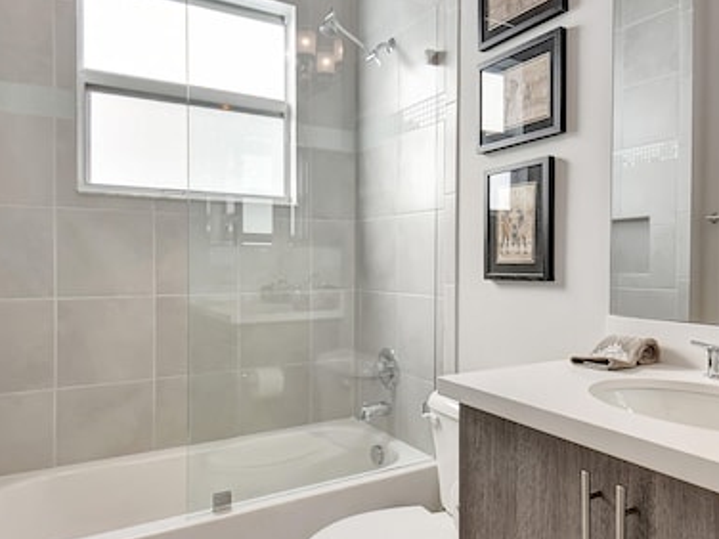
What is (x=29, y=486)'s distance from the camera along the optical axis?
2.07 metres

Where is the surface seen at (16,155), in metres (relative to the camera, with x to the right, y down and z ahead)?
(-1.25, -0.41, 2.23)

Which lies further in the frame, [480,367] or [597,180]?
[480,367]

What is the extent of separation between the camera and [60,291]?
7.41 ft

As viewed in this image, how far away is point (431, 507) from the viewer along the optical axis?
2.00 meters

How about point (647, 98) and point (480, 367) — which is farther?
point (480, 367)

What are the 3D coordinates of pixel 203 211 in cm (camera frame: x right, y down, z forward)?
(-53, -19, 202)

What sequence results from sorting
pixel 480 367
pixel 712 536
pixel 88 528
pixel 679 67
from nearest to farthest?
pixel 712 536, pixel 679 67, pixel 480 367, pixel 88 528

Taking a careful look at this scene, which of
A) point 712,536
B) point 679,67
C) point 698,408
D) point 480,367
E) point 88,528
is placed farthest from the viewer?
point 88,528

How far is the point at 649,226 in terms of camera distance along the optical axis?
1.25m

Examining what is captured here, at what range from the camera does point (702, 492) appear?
1.99 feet

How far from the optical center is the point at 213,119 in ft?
6.75

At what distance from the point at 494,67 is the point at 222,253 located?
3.60 feet

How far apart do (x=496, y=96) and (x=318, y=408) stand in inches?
50.5

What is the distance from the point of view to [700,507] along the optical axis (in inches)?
23.9

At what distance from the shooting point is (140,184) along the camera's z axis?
2.43m

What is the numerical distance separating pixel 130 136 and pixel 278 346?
3.56 feet

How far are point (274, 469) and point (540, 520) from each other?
127 centimetres

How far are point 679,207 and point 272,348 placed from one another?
1.45 meters

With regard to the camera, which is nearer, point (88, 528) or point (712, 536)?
point (712, 536)

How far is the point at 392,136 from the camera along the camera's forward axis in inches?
87.5

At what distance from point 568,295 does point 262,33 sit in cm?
149

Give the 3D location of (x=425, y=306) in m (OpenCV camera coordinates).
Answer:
(0.26, 0.15, 2.11)
